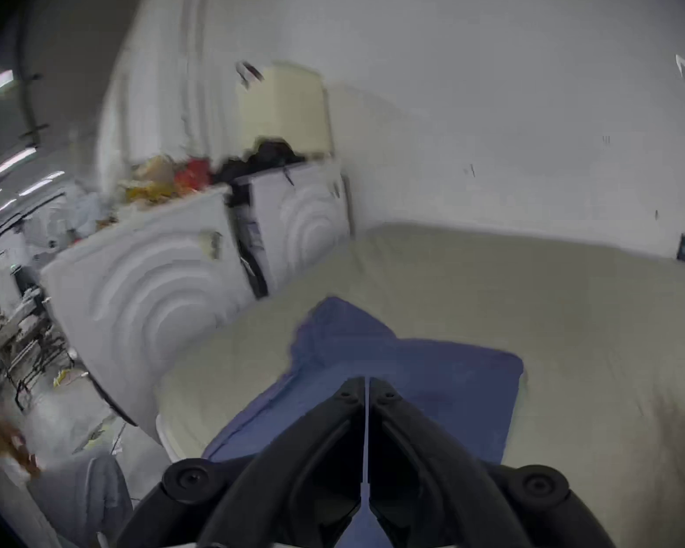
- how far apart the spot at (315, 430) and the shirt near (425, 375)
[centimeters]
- 34.1 centimeters.
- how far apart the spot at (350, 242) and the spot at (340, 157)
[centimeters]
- 57.3 centimeters.
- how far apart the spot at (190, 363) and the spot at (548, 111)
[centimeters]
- 145.1 centimeters.
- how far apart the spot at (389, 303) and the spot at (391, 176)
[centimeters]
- 81.9 centimeters.
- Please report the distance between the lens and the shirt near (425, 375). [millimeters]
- 359 millimeters.
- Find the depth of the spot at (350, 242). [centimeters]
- 98.2 centimeters.
